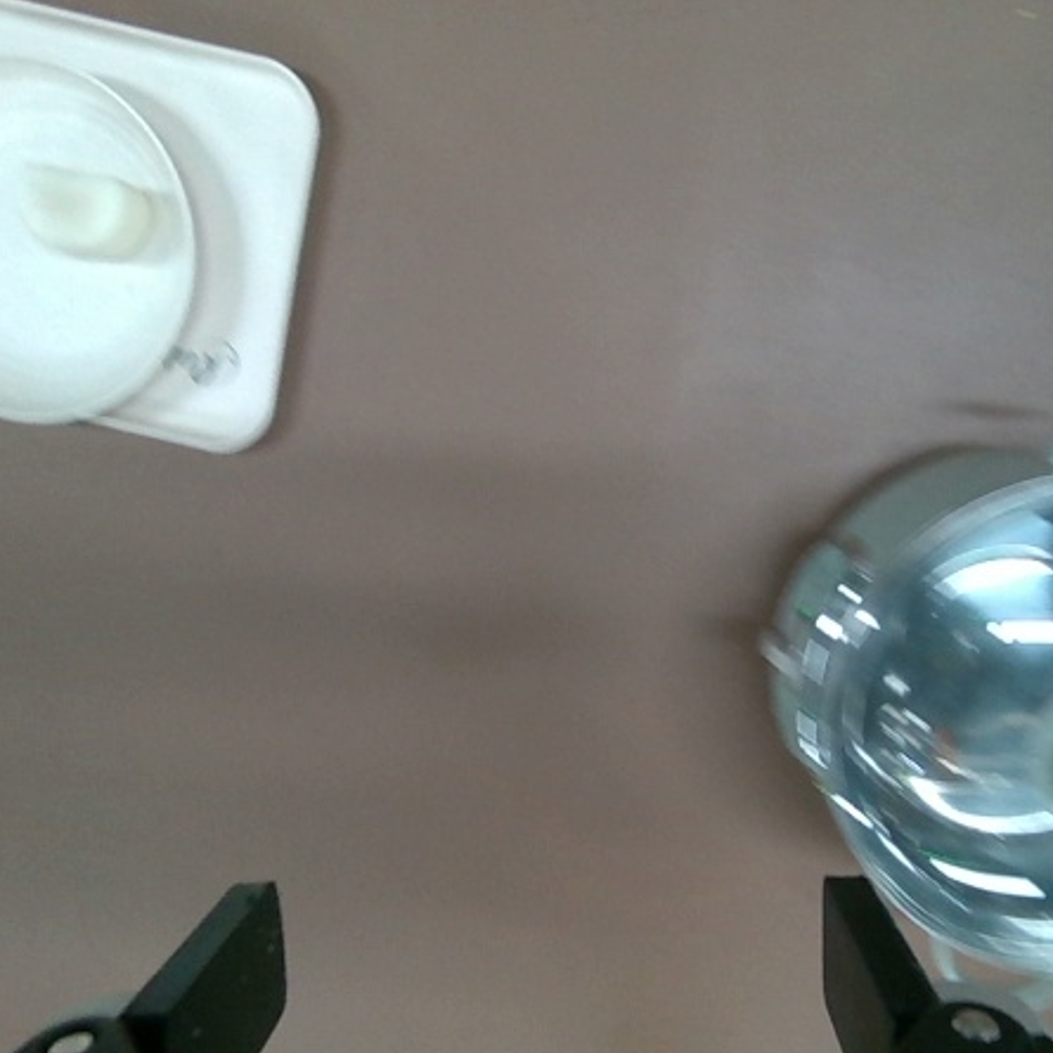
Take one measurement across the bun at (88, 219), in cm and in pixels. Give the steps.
Physical size ≈ 4.9 cm
Opposite edges: (81, 259), (97, 173)
Size in pixels = √((97 - 81)² + (259 - 173)²) = 87 px
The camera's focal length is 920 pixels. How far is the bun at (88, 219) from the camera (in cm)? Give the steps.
Depth = focal length · physical size / size in pixels = 920 · 4.9 / 87 = 51.8 cm
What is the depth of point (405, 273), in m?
0.526
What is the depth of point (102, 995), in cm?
62.7
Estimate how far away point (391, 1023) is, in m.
0.619
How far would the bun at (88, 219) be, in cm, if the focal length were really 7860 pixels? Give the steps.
Depth = focal length · physical size / size in pixels = 7860 · 4.9 / 87 = 442.7 cm
